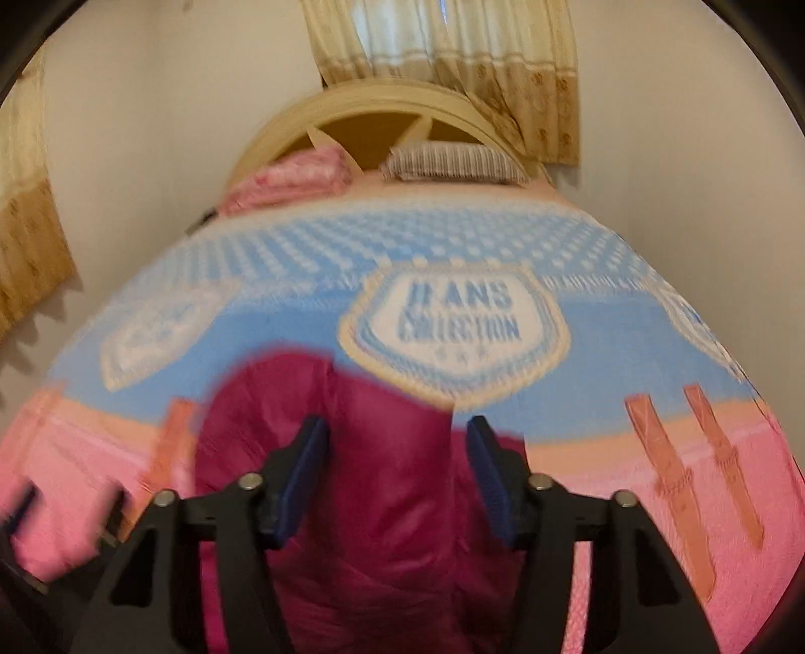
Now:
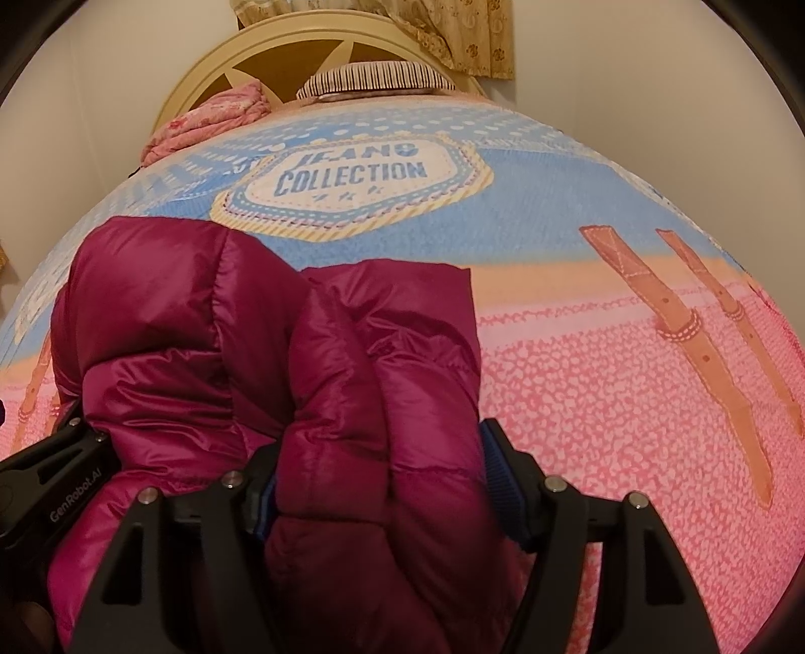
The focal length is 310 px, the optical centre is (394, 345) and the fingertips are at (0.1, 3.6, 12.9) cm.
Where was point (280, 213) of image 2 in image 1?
[410, 366]
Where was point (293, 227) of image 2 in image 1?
[426, 388]
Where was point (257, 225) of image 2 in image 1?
[394, 377]
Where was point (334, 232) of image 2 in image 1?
[460, 403]
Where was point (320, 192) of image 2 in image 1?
[439, 347]
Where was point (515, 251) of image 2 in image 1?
[577, 426]
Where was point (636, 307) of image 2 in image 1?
[646, 471]
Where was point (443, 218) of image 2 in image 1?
[534, 394]
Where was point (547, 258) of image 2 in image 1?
[597, 433]
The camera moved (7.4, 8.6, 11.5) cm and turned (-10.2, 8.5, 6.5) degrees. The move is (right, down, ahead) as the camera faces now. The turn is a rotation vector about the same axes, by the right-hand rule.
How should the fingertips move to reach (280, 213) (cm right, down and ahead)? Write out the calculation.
In image 1: (410, 366)
Lens distortion: too large to triangulate
Depth ≈ 26.6 cm
Right of the camera ≈ -11.0 cm
Down from the camera ≈ -12.8 cm
From the fingertips = (right, down, depth) - fingertips = (-11.0, -12.8, 26.6) - (0.1, 3.6, 12.9) = (-11.1, -16.4, 13.7) cm
Between the fingers? no
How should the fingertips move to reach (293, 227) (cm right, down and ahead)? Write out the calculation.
In image 1: (426, 388)
Lens distortion: too large to triangulate
Depth ≈ 24.4 cm
Right of the camera ≈ -8.7 cm
Down from the camera ≈ -10.1 cm
From the fingertips = (right, down, depth) - fingertips = (-8.7, -10.1, 24.4) - (0.1, 3.6, 12.9) = (-8.8, -13.7, 11.5) cm
Between the fingers? no
